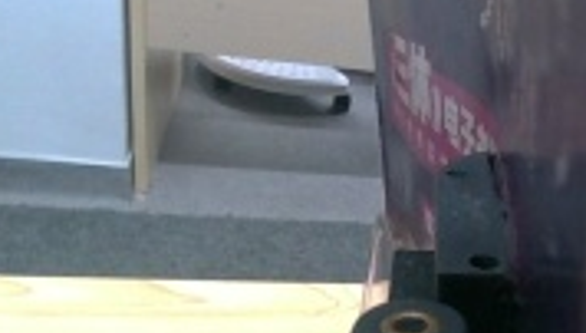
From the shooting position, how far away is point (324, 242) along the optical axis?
1.465 metres

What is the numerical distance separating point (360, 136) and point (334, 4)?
1.814ft

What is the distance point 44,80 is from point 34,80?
0.017 metres

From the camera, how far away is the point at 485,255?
8.5cm

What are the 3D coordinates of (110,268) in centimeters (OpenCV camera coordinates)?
(-31.1, 18.1, 135.6)

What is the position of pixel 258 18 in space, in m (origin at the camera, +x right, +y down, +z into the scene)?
(-0.058, -0.280, 1.400)

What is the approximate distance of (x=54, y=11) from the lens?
1381 mm

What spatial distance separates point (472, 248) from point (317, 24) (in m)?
1.348

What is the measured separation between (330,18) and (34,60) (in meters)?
0.544

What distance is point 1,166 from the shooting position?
1.535 metres

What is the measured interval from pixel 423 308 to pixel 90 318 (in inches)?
12.85

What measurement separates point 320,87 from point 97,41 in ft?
2.131

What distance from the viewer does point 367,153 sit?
179.8 centimetres

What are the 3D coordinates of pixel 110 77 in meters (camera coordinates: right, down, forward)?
(-0.331, -0.167, 1.446)

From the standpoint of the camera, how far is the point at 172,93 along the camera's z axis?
1856mm

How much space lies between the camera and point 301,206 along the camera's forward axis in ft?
5.150

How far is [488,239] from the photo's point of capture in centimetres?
8.8

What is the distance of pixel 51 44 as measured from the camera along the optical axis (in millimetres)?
1411
